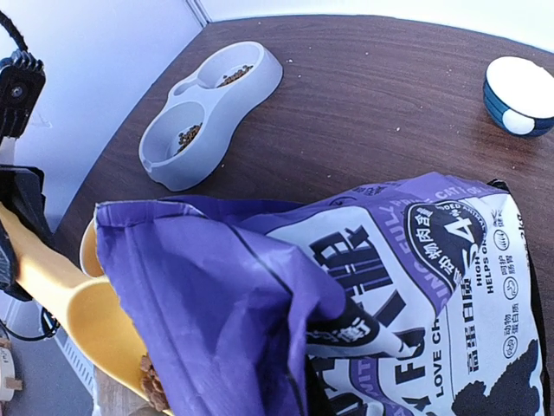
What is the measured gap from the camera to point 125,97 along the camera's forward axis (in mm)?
627

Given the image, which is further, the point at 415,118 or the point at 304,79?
the point at 304,79

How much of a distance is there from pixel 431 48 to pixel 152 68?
2.148 feet

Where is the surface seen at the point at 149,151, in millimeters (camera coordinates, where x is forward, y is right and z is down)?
(446, -218, -90)

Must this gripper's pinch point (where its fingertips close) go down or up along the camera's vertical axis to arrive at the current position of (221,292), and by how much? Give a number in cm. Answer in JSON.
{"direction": "up", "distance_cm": 3.4}

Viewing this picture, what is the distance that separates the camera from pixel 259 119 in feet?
1.461

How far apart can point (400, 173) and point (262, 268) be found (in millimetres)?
300

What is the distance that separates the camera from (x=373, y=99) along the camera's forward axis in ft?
1.281

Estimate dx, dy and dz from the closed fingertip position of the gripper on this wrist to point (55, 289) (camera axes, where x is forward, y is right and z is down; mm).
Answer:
(7, -101, -18)

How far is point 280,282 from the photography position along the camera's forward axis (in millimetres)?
69

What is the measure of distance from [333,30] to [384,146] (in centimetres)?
30.7

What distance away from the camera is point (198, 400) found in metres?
0.052

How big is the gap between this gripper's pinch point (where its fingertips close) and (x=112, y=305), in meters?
0.078

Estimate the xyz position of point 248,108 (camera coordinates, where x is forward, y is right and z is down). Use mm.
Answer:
(456, -54, -157)

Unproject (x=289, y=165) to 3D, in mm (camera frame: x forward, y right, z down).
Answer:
(385, 11, -53)

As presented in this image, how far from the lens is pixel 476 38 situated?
0.382 metres

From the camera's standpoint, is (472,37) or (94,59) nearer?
(472,37)

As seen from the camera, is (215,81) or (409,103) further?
(215,81)

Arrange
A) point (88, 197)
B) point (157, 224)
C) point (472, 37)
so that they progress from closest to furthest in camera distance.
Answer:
point (157, 224) < point (472, 37) < point (88, 197)

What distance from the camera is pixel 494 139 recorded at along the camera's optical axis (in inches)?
11.83

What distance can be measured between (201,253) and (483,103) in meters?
0.425

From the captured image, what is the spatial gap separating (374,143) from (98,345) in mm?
353

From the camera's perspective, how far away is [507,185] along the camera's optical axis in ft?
0.890

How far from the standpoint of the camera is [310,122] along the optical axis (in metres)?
0.408

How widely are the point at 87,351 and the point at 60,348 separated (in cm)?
44.9

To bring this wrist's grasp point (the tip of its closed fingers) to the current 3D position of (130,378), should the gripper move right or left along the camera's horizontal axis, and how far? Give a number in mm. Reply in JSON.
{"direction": "left", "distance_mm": 74}

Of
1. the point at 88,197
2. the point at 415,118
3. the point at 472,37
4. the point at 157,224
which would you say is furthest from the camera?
the point at 88,197
